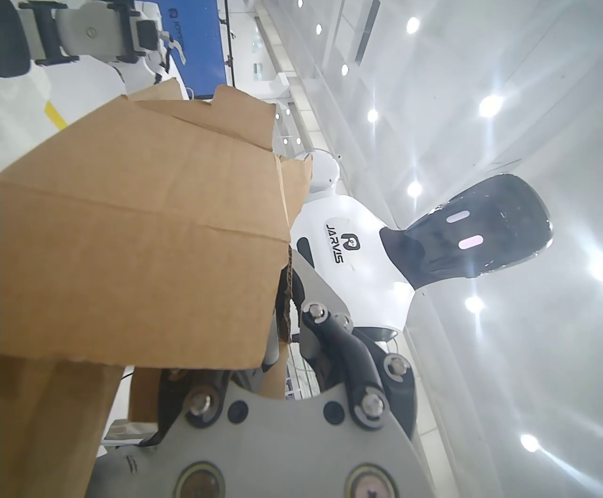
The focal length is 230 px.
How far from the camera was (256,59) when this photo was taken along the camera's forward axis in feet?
17.916

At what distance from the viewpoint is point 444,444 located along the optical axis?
4.092 metres

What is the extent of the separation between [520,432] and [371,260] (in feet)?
17.273

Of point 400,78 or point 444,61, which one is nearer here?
point 444,61

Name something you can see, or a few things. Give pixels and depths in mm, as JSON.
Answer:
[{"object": "carton", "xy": [142, 236], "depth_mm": 61}]

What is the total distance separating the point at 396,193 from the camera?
4.686 metres

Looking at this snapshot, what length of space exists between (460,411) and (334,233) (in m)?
5.740

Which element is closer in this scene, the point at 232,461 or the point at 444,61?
the point at 232,461

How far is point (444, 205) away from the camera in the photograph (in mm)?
427

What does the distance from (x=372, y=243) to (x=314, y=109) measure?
6.681 metres

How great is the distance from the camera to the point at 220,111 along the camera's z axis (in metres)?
0.109

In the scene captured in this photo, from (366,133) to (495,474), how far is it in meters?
6.877

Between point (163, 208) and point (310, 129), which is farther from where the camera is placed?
point (310, 129)

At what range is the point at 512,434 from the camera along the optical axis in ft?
10.465

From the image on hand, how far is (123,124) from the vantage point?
0.081m

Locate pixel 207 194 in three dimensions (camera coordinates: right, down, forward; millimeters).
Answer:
(-27, -20, 76)

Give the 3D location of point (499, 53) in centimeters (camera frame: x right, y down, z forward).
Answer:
(310.7, -293.1, 290.3)

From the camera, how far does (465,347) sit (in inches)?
154.55
